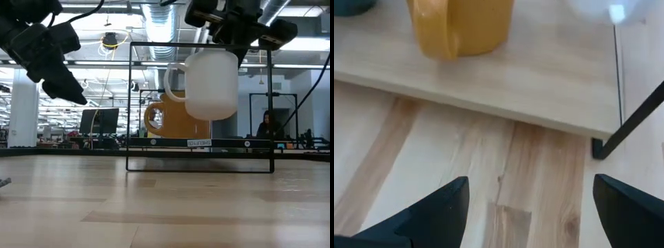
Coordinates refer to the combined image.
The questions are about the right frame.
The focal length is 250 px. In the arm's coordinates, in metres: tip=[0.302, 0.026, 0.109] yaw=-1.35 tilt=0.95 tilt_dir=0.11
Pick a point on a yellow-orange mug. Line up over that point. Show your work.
Yellow-orange mug: pixel (462, 27)
Where the gripper would land: (500, 245)
Error right in the image ≈ -0.045 m
Error up in the image ≈ 0.148 m
Image right, in the arm's axes = (cos(yaw), sin(yaw)) = (cos(-1.35), sin(-1.35)) = (0.219, -0.976)
Image up, in the arm's axes = (-sin(yaw), cos(yaw)) = (0.976, 0.219)
Move = error right × image right + error up × image up = -0.045 × (0.219, -0.976) + 0.148 × (0.976, 0.219) = (0.135, 0.076) m
Goal = tip + move = (0.302, 0.026) + (0.135, 0.076) = (0.437, 0.102) m
Length of the move = √(0.135² + 0.076²) = 0.155 m
Already lined up (within 0.02 m)? 0.155 ≥ 0.02, so no
